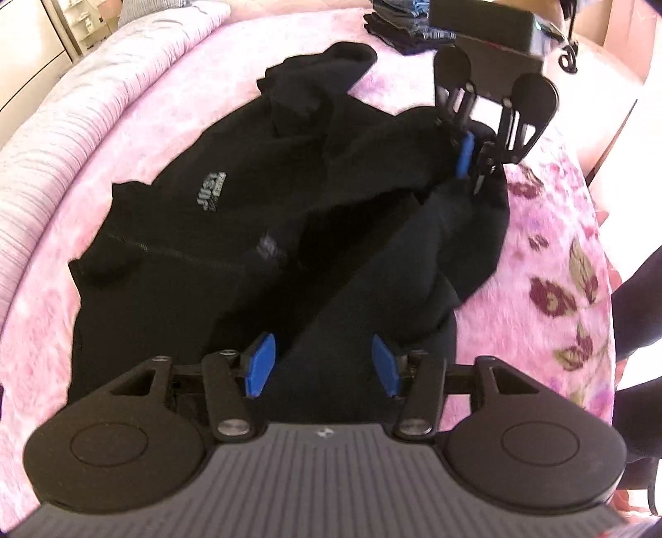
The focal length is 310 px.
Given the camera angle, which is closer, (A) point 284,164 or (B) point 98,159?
(A) point 284,164

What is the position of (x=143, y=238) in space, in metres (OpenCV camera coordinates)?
(-0.240, -0.045, 0.347)

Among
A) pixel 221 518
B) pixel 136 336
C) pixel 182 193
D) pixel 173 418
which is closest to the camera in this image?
pixel 221 518

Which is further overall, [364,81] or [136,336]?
[364,81]

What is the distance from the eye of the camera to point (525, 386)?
75 mm

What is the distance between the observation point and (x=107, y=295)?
322 mm

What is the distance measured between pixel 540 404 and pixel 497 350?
210 millimetres

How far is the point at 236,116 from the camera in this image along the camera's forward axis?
1.376 ft

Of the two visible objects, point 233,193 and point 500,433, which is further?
point 233,193

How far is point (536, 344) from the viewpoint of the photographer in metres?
0.23

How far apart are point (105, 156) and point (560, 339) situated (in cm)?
79.0

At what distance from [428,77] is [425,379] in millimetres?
546

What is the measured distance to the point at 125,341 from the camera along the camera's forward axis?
29.3cm

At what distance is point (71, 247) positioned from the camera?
41.7 centimetres

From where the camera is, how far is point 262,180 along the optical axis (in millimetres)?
365

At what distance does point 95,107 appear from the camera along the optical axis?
0.46m

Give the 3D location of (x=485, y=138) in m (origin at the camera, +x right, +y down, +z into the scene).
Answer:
(0.159, -0.136, 0.261)

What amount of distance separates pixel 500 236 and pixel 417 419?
26.0 cm

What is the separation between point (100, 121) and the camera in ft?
1.51

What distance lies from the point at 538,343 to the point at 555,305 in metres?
0.04

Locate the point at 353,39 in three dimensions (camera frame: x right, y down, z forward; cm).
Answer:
(6.1, -55.0, 57.1)

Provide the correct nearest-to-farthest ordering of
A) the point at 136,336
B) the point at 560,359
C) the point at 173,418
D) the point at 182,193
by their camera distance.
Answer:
the point at 173,418 < the point at 560,359 < the point at 136,336 < the point at 182,193

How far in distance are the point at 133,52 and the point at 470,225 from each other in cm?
92.8
